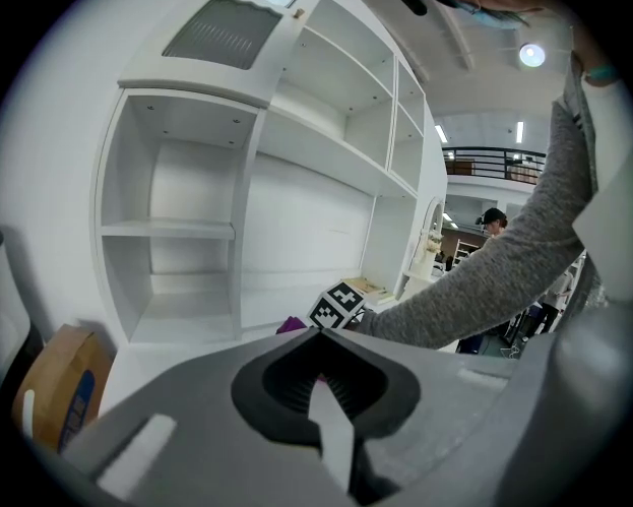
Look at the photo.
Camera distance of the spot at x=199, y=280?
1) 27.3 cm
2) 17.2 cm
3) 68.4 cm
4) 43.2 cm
4)

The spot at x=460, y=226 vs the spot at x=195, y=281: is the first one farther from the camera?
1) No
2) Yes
2)

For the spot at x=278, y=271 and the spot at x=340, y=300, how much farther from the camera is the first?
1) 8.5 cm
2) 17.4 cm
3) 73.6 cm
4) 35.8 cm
4)

